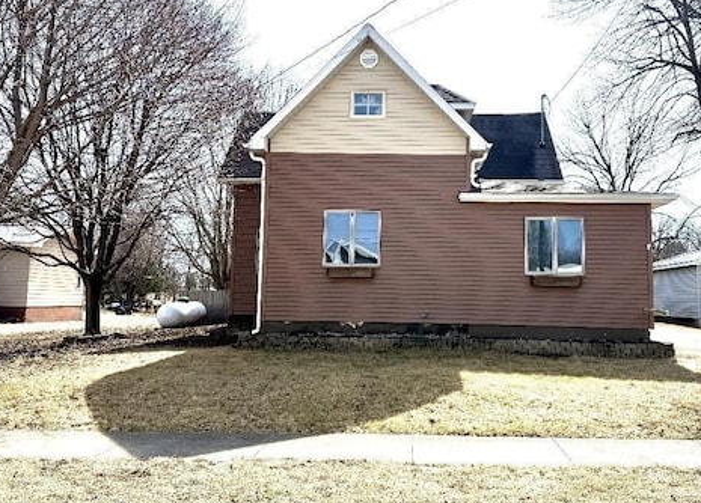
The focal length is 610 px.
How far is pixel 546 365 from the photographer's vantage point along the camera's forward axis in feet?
36.7

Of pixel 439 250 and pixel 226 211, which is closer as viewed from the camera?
pixel 439 250

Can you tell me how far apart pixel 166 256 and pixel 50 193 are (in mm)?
23349

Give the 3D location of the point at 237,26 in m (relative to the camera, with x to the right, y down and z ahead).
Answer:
(-2.70, -5.42, 14.73)

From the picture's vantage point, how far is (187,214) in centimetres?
2127

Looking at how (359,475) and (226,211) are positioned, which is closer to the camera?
(359,475)

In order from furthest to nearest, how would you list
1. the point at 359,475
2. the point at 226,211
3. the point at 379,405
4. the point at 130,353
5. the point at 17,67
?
the point at 226,211
the point at 130,353
the point at 17,67
the point at 379,405
the point at 359,475

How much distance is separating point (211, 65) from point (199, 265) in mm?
13024

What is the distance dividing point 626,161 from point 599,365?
26.2 m

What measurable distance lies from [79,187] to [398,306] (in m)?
6.91

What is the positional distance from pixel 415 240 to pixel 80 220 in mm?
8261

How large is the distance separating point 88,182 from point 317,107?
194 inches

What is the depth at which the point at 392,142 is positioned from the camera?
13285 mm

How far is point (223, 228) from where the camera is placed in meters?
22.2

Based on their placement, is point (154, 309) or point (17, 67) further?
point (154, 309)

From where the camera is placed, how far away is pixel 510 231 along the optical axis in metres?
13.0

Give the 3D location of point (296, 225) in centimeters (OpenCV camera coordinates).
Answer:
(-116, -58, 1335)

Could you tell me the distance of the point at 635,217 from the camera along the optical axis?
1274cm

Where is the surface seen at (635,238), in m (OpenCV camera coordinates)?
(6.10, -0.27, 12.72)

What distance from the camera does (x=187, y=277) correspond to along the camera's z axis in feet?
138

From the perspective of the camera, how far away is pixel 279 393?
28.2 feet

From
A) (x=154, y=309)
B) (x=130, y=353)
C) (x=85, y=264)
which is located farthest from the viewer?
(x=154, y=309)

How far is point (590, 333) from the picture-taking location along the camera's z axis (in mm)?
12787
